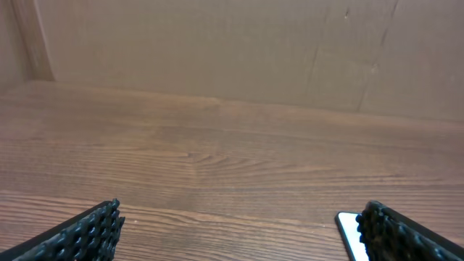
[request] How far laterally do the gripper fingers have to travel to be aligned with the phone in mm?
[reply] right by 148 millimetres
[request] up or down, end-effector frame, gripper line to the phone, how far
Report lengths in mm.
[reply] down by 164 millimetres
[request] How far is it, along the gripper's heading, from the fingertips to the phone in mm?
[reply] 154 millimetres
